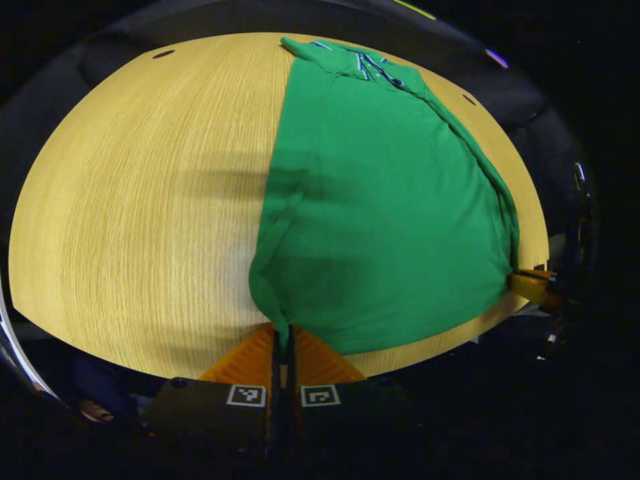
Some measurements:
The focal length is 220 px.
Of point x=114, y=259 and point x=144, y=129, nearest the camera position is point x=114, y=259.
